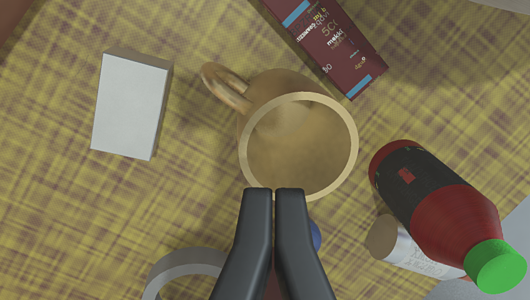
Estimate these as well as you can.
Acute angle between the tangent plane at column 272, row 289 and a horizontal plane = 90°
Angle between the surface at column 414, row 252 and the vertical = 74°
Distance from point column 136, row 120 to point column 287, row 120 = 117 mm
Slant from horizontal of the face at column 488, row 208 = 61°
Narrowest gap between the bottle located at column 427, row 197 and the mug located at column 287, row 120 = 64 mm
